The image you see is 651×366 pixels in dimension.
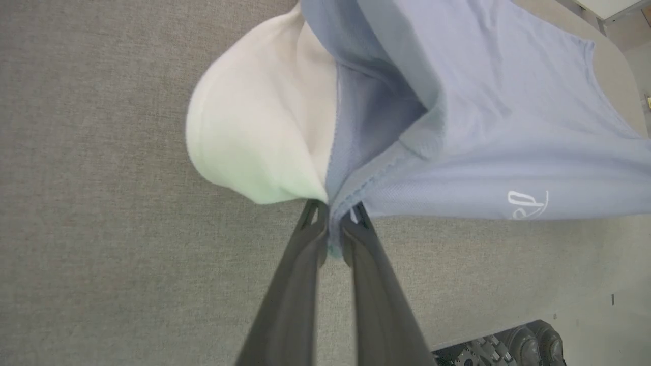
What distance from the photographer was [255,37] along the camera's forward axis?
0.17m

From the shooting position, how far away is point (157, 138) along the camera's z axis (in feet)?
0.48

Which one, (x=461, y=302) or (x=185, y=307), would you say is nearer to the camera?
(x=185, y=307)

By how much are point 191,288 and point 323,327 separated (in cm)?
9.5

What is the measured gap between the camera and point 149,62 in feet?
0.49

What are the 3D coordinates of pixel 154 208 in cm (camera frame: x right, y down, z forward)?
(-9.8, 2.0, 14.4)

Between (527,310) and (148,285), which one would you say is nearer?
(148,285)

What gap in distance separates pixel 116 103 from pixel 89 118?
16 mm

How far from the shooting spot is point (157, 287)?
143mm

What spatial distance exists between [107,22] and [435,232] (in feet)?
0.90

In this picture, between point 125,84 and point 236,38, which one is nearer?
point 125,84

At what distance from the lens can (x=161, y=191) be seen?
0.477 feet

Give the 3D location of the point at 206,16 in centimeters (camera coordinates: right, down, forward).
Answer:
(-7.8, -10.5, 16.3)

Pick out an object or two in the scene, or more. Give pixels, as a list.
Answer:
- white collar (260, 127)

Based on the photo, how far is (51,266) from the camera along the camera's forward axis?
12.6 cm

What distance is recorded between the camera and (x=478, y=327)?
0.752 feet

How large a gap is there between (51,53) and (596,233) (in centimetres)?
57.0

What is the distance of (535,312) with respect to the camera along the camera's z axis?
0.26 m
